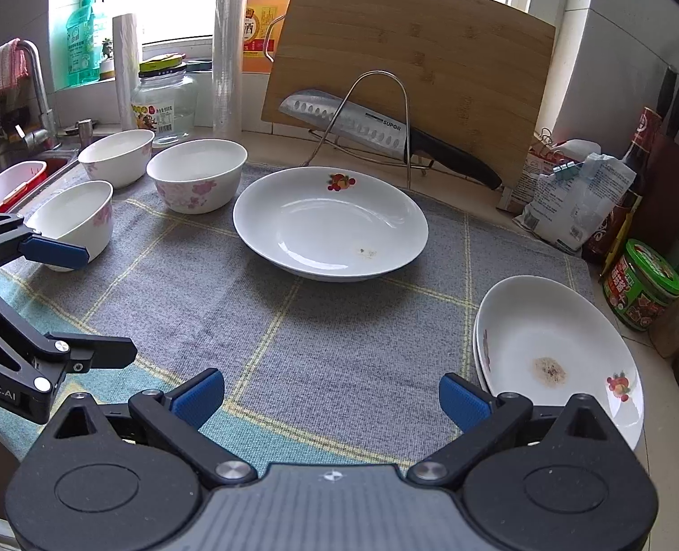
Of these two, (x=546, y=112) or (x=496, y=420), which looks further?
(x=546, y=112)

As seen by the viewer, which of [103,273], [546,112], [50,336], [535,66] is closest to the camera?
[50,336]

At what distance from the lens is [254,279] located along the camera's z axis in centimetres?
26.9

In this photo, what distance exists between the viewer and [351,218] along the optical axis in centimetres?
33.9

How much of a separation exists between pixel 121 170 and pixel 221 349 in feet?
0.914

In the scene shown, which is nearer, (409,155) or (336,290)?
(336,290)

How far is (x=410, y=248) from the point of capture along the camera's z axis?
0.287 meters

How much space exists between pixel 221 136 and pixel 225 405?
0.423 meters

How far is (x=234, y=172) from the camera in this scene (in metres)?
0.302

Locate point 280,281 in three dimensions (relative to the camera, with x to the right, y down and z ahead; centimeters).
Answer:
(-4.8, 0.5, 27.1)

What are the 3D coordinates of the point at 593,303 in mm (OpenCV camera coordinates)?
(296, 28, 305)

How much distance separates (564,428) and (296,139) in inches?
20.81

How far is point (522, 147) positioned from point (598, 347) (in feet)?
0.833

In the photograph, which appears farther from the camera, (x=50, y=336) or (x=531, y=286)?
(x=531, y=286)

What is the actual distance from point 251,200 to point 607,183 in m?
0.421

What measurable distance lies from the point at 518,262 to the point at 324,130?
11.25 inches

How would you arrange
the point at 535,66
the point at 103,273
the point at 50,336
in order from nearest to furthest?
the point at 50,336
the point at 103,273
the point at 535,66

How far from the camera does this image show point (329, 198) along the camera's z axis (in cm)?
36.0

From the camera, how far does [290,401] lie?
19.7 cm

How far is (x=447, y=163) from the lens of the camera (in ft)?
1.198

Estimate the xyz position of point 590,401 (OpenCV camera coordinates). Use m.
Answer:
(0.072, 0.035, 0.070)

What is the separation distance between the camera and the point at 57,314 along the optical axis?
21.0 centimetres

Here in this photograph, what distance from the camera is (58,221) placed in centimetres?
25.4
